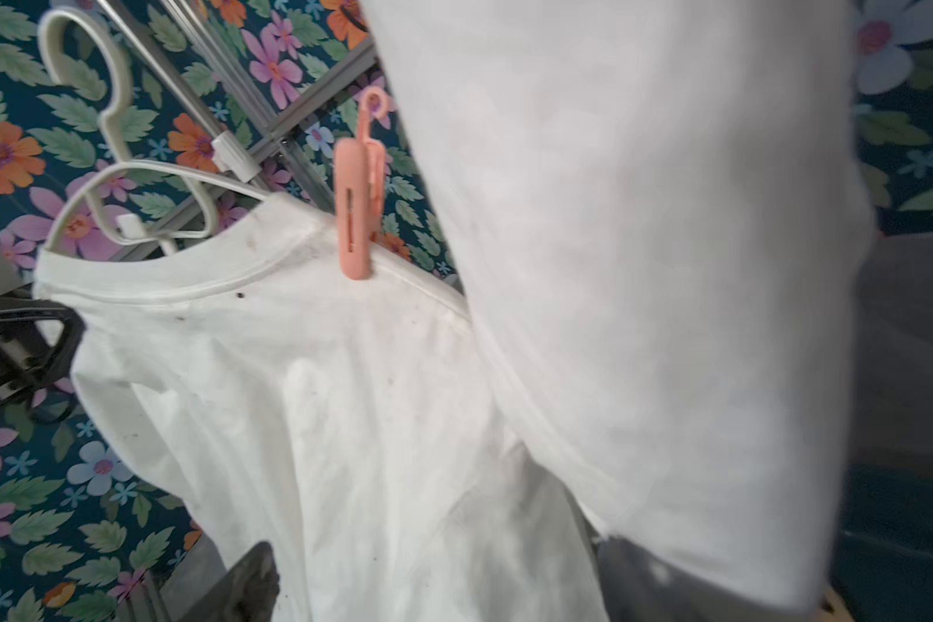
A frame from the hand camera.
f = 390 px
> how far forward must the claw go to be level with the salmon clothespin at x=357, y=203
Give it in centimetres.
12.6 centimeters
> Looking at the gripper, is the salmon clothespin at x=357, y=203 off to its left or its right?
Left
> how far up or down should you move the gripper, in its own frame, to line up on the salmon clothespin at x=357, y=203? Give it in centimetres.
Up by 5.9 centimeters
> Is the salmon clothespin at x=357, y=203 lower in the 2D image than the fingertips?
No
